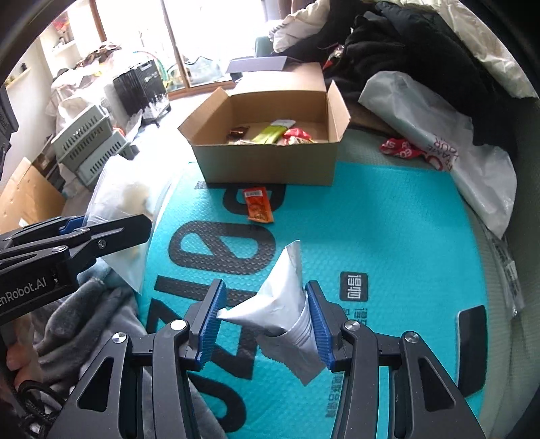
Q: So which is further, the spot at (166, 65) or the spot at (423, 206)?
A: the spot at (166, 65)
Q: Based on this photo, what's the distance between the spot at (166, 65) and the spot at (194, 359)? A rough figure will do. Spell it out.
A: three thousand two hundred thirteen millimetres
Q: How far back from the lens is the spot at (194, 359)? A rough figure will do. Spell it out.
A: sixty millimetres
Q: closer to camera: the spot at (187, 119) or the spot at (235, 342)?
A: the spot at (235, 342)
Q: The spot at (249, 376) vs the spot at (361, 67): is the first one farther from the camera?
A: no
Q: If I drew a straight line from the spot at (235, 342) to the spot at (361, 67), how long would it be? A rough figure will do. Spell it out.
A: five hundred sixty millimetres
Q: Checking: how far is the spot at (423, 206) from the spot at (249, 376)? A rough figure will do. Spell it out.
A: three hundred sixty-seven millimetres
